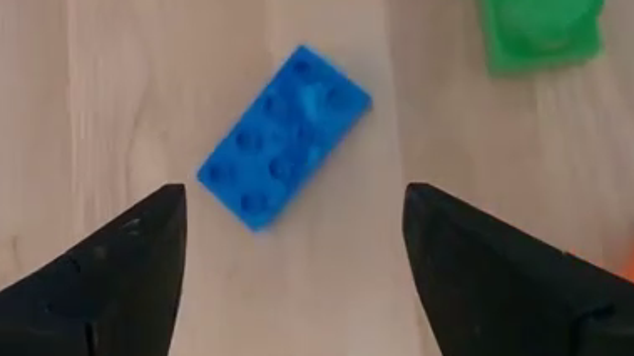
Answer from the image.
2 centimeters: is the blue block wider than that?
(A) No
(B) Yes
(B)

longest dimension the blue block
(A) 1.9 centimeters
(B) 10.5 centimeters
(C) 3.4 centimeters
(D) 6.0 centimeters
(D)

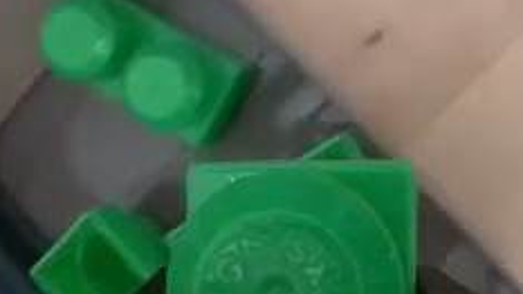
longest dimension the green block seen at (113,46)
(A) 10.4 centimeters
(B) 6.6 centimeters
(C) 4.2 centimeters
(B)

